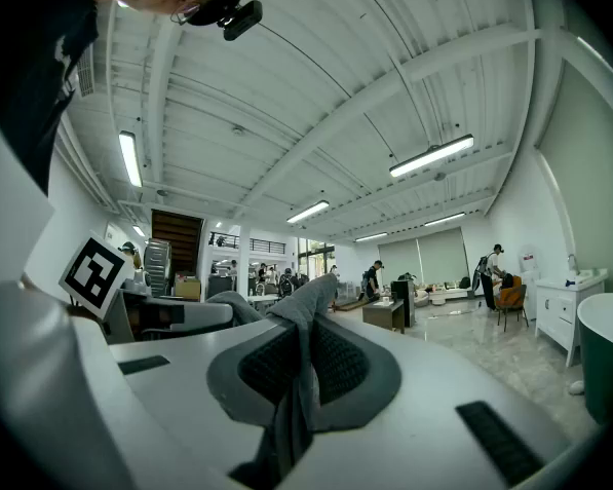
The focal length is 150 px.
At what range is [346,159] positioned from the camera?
7.009ft

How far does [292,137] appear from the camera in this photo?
5.658 ft

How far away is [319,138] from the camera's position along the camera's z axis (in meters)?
1.544

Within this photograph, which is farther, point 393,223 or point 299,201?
point 393,223

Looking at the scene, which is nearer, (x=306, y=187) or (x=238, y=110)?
(x=238, y=110)

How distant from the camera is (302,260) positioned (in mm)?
5570

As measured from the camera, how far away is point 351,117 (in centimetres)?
125.0

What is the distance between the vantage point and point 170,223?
134.38 inches

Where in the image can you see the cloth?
(303,363)

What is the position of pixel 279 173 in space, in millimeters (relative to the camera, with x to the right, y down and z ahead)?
(-393, -1048, 2126)

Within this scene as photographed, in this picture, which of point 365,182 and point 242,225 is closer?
point 365,182

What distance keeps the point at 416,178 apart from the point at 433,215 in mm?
2033

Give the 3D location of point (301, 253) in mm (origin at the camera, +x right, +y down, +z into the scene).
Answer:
(-186, 298, 5630)

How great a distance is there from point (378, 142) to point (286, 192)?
1.944 metres

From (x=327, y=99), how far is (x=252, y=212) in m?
3.238

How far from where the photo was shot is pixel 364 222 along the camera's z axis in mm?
4874

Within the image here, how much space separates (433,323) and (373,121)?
13.310 ft

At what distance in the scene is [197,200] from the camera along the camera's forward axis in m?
3.062
